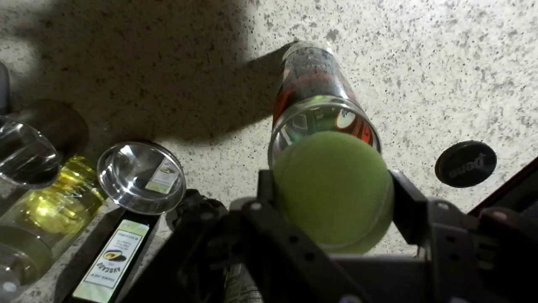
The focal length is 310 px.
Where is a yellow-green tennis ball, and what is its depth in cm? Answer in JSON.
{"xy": [333, 180], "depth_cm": 14.9}
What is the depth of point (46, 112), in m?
0.403
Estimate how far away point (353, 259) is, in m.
0.096
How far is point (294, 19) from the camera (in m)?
0.364
